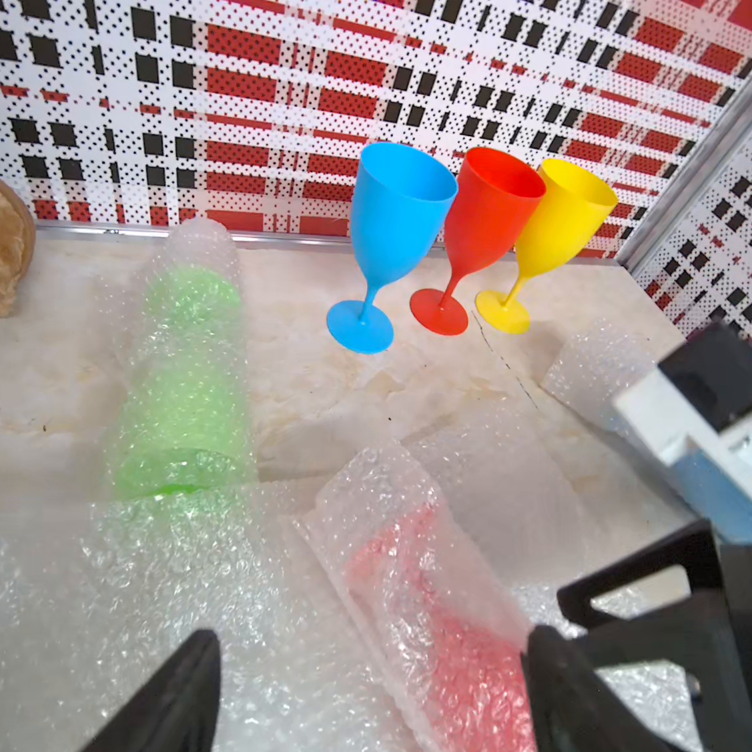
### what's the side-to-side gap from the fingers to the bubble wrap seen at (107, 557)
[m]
About 0.125 metres to the left.

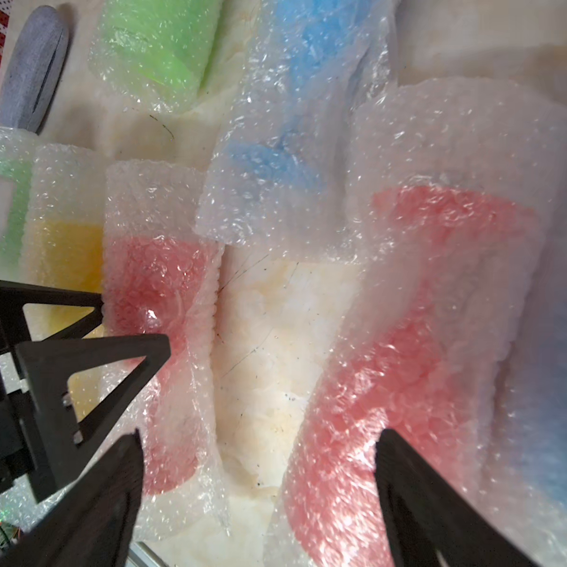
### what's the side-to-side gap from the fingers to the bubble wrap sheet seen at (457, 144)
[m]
About 0.089 metres to the right.

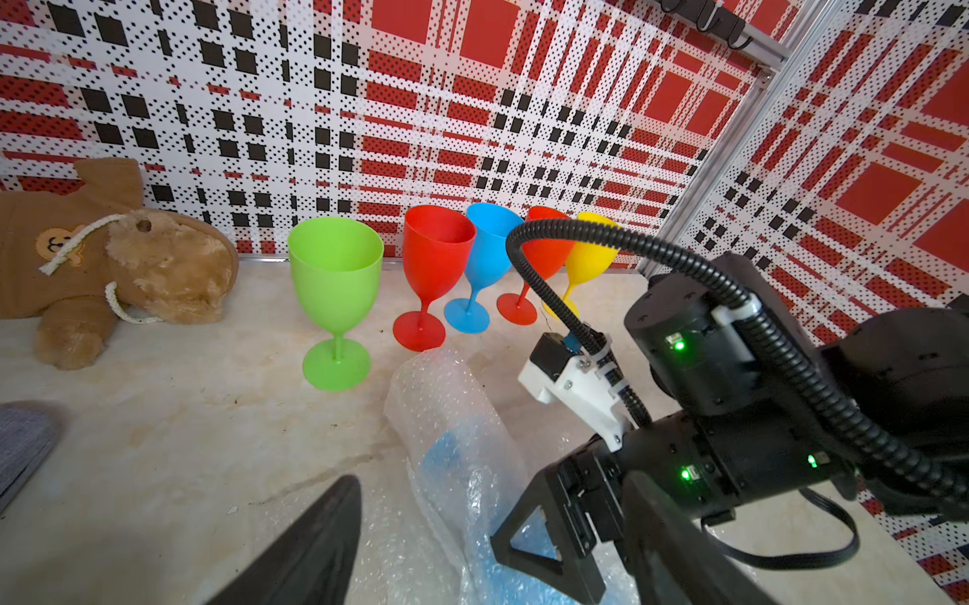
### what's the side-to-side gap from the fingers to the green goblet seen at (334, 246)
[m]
About 0.159 metres to the left.

